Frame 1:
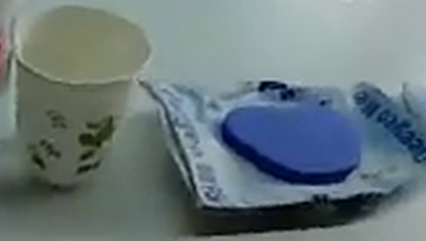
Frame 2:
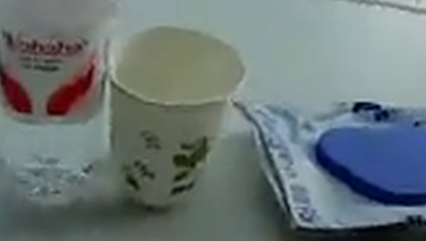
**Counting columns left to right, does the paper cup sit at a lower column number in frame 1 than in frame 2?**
Yes

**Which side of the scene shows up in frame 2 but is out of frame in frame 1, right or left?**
Left

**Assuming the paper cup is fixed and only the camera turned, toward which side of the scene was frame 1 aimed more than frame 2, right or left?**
Right

